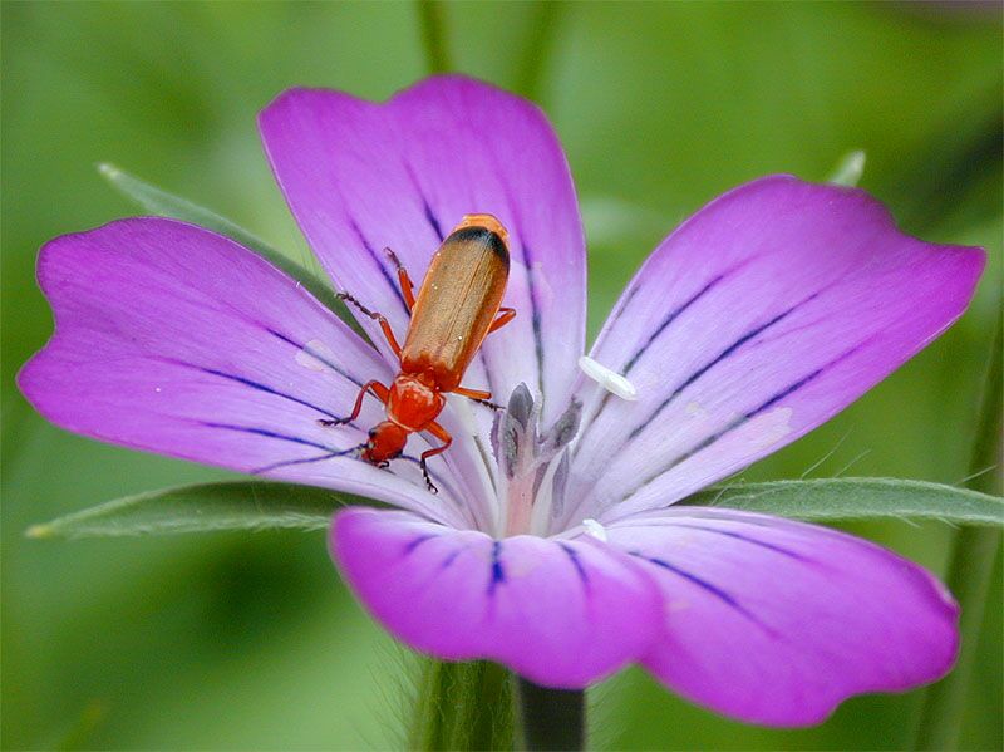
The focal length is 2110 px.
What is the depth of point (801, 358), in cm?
8.3
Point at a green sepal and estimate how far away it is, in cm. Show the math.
Pixel: (205, 511)
Edge pixels: (26, 531), (380, 504)
Size in pixels = √((380 - 26)² + (531 - 504)²) = 355 px
True size ≈ 1.2 cm
Distance from the camera = focal length · true size / size in pixels = 2110 · 1.2 / 355 = 7.1 cm
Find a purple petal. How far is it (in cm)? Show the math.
Pixel: (207, 362)
Edge pixels: (42, 279), (463, 516)
Size in pixels = √((463 - 42)² + (516 - 279)²) = 483 px
True size ≈ 1.8 cm
Distance from the camera = focal length · true size / size in pixels = 2110 · 1.8 / 483 = 7.9 cm
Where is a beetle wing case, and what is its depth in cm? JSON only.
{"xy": [457, 301], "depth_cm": 8.4}
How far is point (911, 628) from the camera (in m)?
0.070
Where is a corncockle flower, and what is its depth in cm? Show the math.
Pixel: (570, 432)
Edge pixels: (50, 244), (954, 605)
Size in pixels = √((954 - 50)² + (605 - 244)²) = 973 px
True size ≈ 3.8 cm
Distance from the camera = focal length · true size / size in pixels = 2110 · 3.8 / 973 = 8.2 cm
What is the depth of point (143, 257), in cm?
7.9
